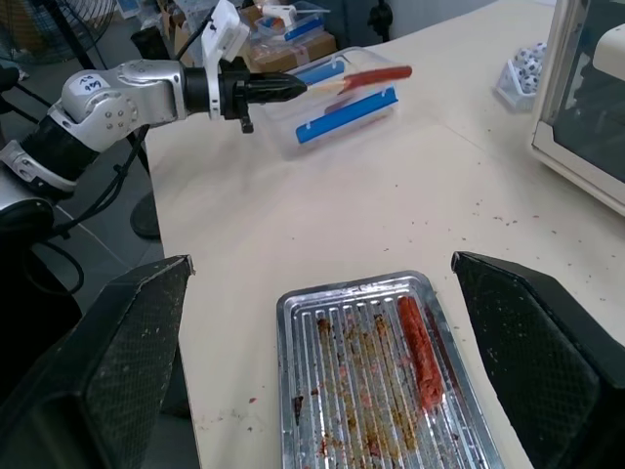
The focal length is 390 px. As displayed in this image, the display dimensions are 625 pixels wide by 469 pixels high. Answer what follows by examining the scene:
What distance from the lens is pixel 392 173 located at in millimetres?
461

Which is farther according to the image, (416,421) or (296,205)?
(296,205)

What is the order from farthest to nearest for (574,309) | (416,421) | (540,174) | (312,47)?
(312,47) > (540,174) > (416,421) > (574,309)

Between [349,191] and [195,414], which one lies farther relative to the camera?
[349,191]

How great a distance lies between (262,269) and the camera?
0.400 metres

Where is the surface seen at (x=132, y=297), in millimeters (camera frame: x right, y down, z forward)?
(-32, 11, 70)

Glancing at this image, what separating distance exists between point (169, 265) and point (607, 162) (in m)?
0.366

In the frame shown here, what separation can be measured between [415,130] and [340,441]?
39.3 centimetres

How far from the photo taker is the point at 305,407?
0.920ft

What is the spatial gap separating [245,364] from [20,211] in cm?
25.9

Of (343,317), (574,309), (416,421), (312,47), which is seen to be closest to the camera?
(574,309)

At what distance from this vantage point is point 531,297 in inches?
2.77

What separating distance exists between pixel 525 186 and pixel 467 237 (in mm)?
94

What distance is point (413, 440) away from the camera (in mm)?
256

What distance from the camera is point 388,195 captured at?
0.436 metres

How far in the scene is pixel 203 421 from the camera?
11.69 inches

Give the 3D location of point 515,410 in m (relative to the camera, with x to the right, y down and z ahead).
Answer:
(0.041, 0.034, 0.075)

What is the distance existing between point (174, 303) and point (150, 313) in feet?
0.045

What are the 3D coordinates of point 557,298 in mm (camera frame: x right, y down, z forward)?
(45, 12, 69)

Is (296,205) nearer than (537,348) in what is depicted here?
No

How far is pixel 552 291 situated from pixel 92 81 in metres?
0.415

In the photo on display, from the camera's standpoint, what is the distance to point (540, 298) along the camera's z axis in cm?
6.9

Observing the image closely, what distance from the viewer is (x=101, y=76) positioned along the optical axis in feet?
1.221
